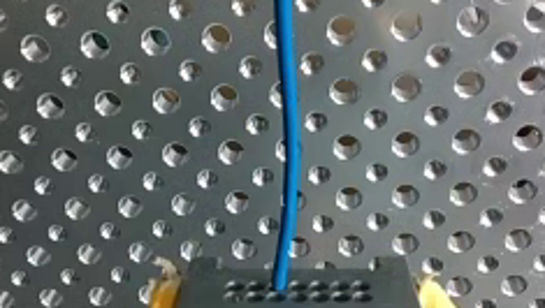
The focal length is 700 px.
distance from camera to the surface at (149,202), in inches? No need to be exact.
Approximately 10 inches
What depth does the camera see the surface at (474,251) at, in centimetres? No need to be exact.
Approximately 25 centimetres
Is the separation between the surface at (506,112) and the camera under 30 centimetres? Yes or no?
Yes
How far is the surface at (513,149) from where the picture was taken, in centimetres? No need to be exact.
Approximately 24 centimetres
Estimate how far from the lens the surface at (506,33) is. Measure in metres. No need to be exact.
Approximately 0.22 metres
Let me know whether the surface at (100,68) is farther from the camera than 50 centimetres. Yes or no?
No
